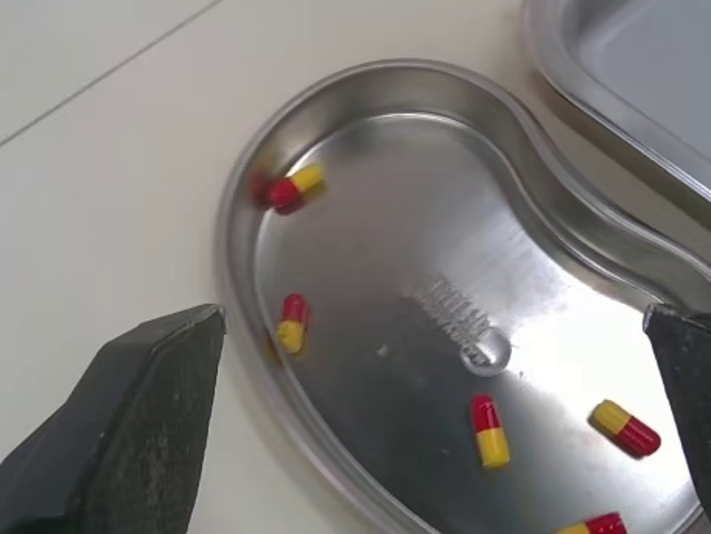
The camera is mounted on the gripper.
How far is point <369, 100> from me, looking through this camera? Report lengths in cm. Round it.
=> 22 cm from the camera.
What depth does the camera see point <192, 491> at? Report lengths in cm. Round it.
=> 9 cm, roughly.
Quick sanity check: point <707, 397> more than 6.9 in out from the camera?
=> no
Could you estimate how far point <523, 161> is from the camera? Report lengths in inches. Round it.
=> Estimated at 8 in.
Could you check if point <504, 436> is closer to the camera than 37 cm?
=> yes
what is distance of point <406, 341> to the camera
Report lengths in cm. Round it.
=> 20 cm, roughly.
